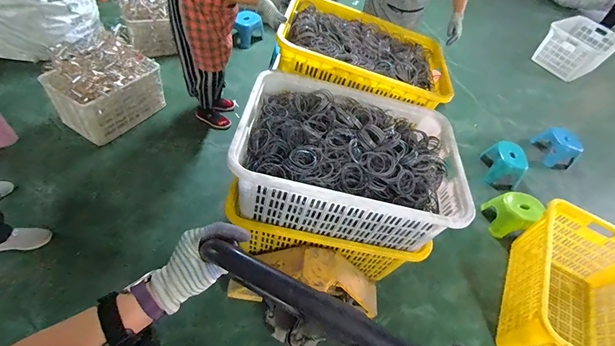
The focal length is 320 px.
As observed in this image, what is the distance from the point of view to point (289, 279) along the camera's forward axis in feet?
1.427

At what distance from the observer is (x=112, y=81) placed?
70.63 inches

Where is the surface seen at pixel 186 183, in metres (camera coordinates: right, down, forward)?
(-0.683, 0.059, 1.787)

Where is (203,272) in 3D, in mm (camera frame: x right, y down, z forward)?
(-136, 129, 412)

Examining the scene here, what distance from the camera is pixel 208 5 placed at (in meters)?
1.474

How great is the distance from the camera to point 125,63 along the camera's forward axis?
1.877 metres

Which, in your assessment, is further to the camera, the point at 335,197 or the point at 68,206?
the point at 68,206

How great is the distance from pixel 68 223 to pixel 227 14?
1269 mm

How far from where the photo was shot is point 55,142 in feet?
5.913

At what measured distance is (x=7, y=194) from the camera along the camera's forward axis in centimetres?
159.8

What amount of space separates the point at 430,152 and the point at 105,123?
5.845ft

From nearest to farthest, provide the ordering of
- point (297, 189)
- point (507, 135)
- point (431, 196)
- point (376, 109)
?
point (297, 189) < point (431, 196) < point (376, 109) < point (507, 135)

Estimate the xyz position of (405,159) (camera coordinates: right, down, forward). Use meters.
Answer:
(0.353, -0.048, 1.147)

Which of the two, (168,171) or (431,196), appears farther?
(168,171)

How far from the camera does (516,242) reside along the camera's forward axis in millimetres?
1733

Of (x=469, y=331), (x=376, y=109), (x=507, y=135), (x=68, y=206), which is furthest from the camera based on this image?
(x=507, y=135)

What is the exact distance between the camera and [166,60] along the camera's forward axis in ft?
7.977

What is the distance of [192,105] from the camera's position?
219.6cm

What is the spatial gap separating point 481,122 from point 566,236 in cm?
112.3

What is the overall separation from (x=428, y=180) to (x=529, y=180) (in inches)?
56.58

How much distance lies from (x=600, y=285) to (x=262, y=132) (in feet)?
5.837

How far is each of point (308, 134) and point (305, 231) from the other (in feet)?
1.158

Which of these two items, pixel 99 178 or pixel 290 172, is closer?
pixel 290 172
